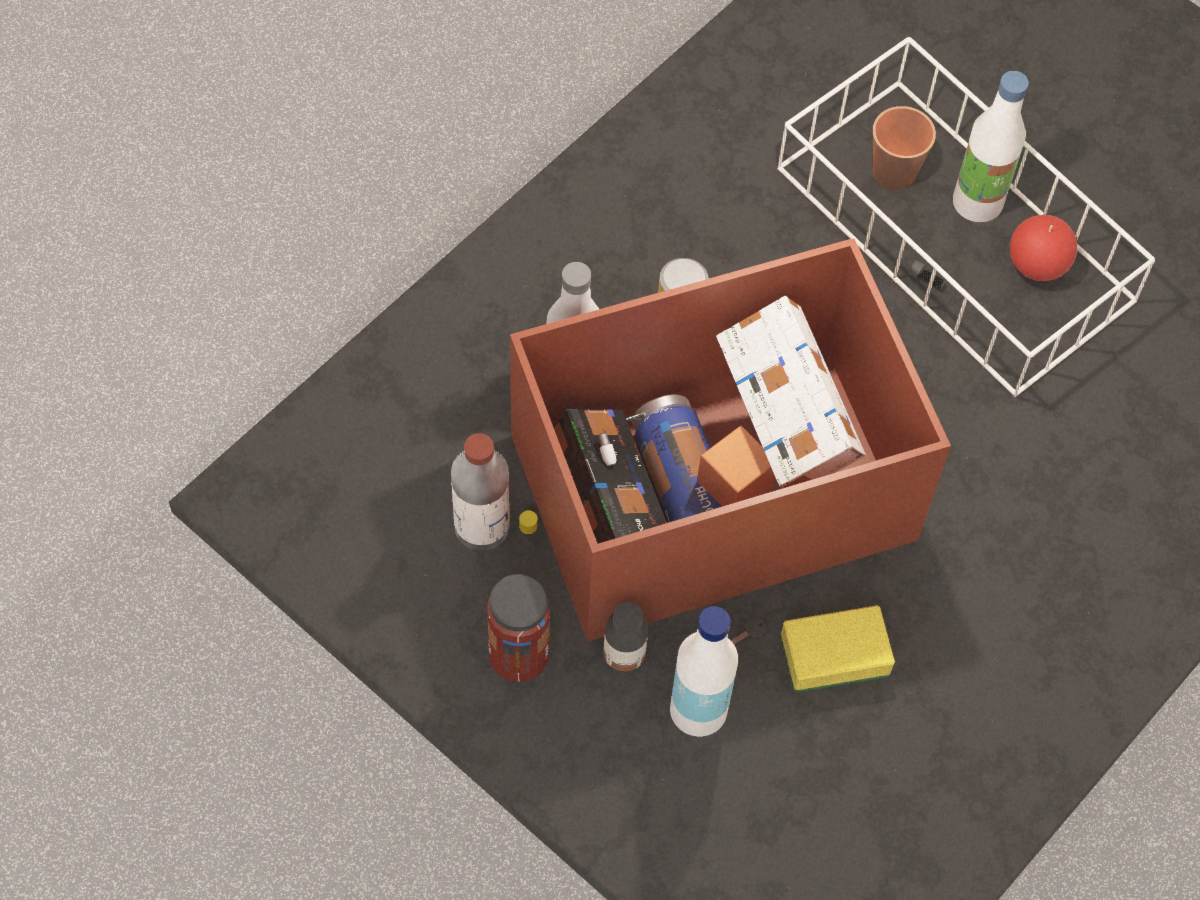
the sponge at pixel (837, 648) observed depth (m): 2.42
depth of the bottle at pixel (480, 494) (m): 2.39
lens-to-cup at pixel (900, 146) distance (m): 2.75
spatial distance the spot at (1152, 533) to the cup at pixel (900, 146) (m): 0.55
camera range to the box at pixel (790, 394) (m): 2.40
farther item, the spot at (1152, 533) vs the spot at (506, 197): spot at (506, 197)
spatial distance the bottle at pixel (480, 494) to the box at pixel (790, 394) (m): 0.34
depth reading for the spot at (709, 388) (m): 2.60
